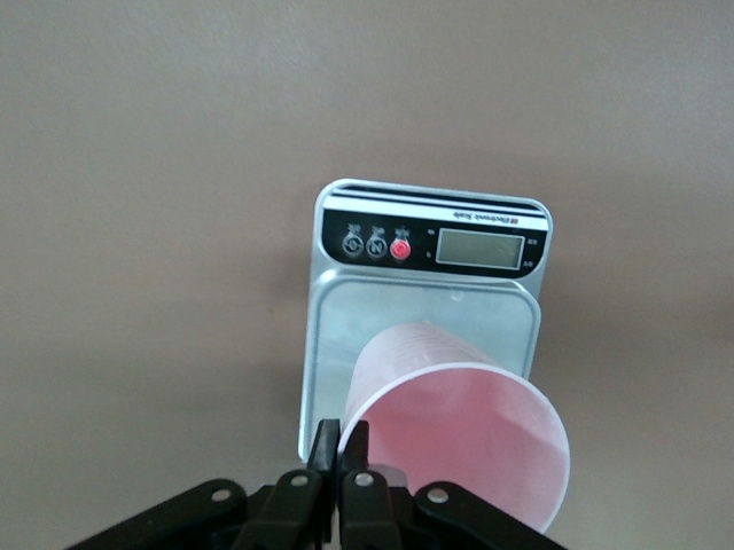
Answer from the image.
Q: Do you see a small kitchen scale anywhere? Answer in JSON.
A: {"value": true}
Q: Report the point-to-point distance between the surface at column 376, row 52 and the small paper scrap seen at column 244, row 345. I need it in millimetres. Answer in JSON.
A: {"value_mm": null}
Q: If I drew a straight line from the surface at column 499, row 269 to the surface at column 521, row 425, how long would it be in millimetres? Answer in JSON.
A: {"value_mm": 131}
Q: If I drew a straight line from the surface at column 190, row 314 to the surface at column 497, row 195, how long would it be in millimetres? Answer in JSON.
A: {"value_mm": 212}
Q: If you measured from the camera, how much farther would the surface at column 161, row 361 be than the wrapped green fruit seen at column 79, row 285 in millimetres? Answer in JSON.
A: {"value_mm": null}
